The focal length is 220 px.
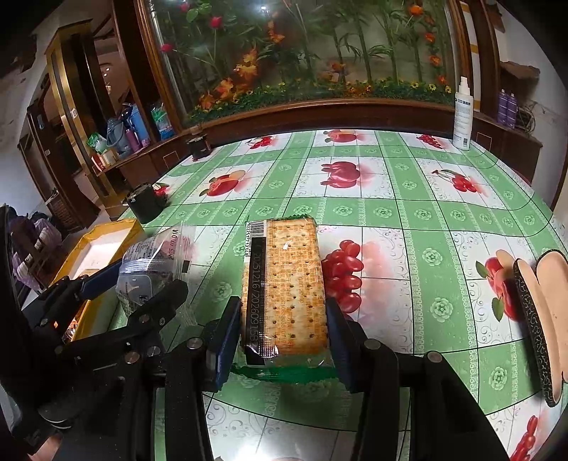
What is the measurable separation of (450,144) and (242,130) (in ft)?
3.599

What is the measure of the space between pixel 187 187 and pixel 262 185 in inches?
7.15

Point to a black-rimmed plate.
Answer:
(533, 326)

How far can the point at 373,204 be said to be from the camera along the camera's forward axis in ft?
0.826

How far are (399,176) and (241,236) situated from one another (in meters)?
0.250

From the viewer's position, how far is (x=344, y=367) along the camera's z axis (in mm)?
72

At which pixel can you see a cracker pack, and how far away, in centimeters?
[284,283], 12.0 centimeters

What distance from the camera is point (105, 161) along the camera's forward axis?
133.0cm

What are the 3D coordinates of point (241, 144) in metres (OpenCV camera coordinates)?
(-0.106, -0.272, 0.539)

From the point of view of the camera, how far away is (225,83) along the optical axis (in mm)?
987

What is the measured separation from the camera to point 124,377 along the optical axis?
0.166 ft

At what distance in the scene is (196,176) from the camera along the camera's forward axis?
445 millimetres

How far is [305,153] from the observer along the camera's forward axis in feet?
1.321

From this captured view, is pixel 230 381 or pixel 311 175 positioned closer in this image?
pixel 230 381

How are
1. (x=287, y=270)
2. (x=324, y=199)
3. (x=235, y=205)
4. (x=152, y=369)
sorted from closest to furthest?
(x=152, y=369), (x=287, y=270), (x=324, y=199), (x=235, y=205)

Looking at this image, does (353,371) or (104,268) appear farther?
(104,268)

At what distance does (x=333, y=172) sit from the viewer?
327 mm

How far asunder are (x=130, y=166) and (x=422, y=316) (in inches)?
70.96

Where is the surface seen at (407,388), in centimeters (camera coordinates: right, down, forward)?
(8.7, 9.9, 10.5)
